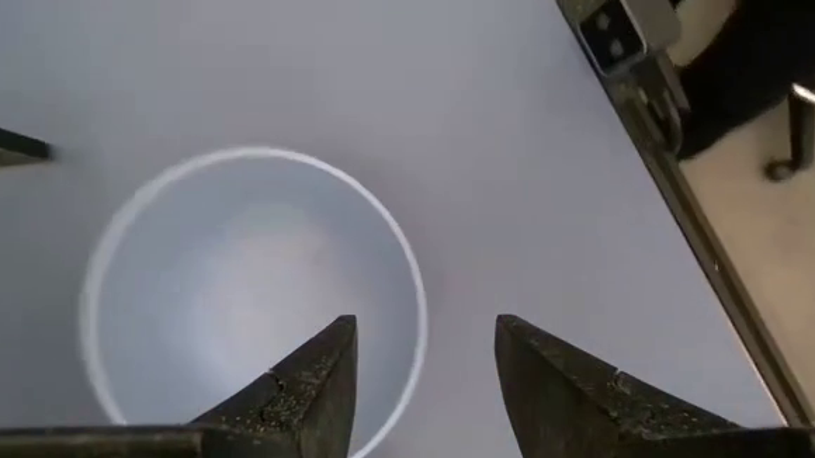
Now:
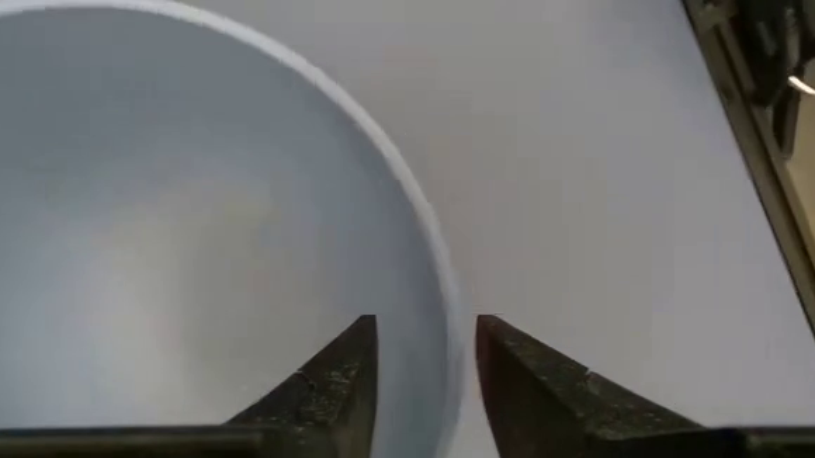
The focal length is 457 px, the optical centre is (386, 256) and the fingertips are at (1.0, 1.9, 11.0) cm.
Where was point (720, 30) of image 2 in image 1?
[633, 102]
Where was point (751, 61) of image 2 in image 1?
[657, 122]
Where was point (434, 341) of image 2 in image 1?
[408, 342]
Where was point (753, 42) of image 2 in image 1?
[653, 111]
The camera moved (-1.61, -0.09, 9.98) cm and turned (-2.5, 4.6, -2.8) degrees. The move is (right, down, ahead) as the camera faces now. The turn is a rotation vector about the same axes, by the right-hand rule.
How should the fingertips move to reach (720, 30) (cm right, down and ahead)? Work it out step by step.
Same point in image 1: (633, 102)
Lens distortion: small
Without the rotation = (633, 102) rotated by (2.5, -4.6, 2.8) degrees = (598, 97)
Parallax in x = 598 − 720 = -122 px
Pixels from centre = 598 − 386 = 212 px
Depth = (focal length × move right − pixels from centre × move ahead) / parallax = (457 × (-1.61) − 212 × 9.98) / (-122) = (-735.77 − 2115.76) / (-122) = -2851.53 / (-122) = 23.4 cm
Right of the camera ≈ 17.4 cm
Down from the camera ≈ -11.8 cm
From the fingertips = (right, down, depth) − fingertips = (17.4, -11.8, 23.4) − (1.0, 1.9, 11.0) = (16.4, -13.7, 12.4) cm
Is that point where the fingertips would close? no
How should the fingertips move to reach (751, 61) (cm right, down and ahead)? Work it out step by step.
Same point in image 1: (657, 122)
Lens distortion: small
Without the rotation = (657, 122) rotated by (2.5, -4.6, 2.8) degrees = (619, 119)
Parallax in x = 619 − 751 = -132 px
Pixels from centre = 619 − 386 = 233 px
Depth = (focal length × move right − pixels from centre × move ahead) / parallax = (457 × (-1.61) − 233 × 9.98) / (-132) = (-735.77 − 2325.34) / (-132) = -3061.11 / (-132) = 23.2 cm
Right of the camera ≈ 18.8 cm
Down from the camera ≈ -10.1 cm
From the fingertips = (right, down, depth) − fingertips = (18.8, -10.1, 23.2) − (1.0, 1.9, 11.0) = (17.8, -12.0, 12.2) cm
Is that point where the fingertips would close? no
